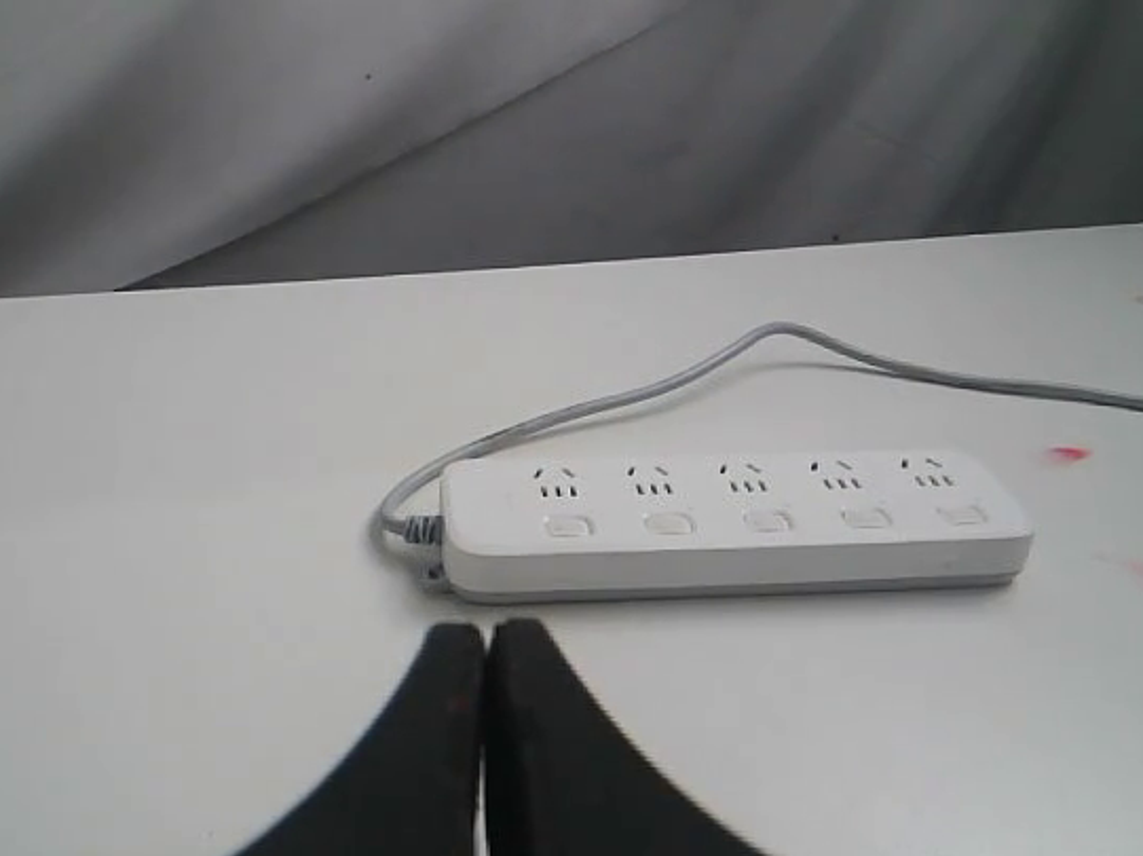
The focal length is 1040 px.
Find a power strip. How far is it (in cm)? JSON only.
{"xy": [827, 518], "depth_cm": 43.3}
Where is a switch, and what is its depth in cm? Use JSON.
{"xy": [670, 523], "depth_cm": 42.4}
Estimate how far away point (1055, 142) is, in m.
1.14
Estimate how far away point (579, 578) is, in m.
0.42
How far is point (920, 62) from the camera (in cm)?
109.1
